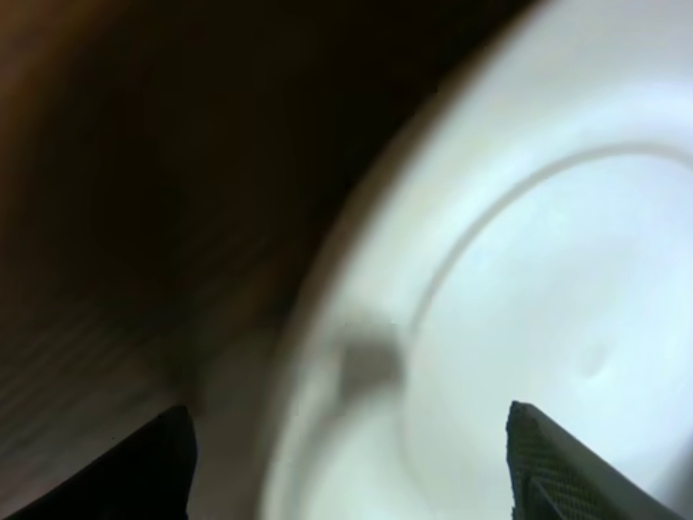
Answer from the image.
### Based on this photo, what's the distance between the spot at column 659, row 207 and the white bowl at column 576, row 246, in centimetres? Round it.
3 centimeters

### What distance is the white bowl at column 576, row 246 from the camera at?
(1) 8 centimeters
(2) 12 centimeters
(2)

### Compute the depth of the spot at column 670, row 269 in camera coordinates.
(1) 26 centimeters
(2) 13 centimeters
(2)

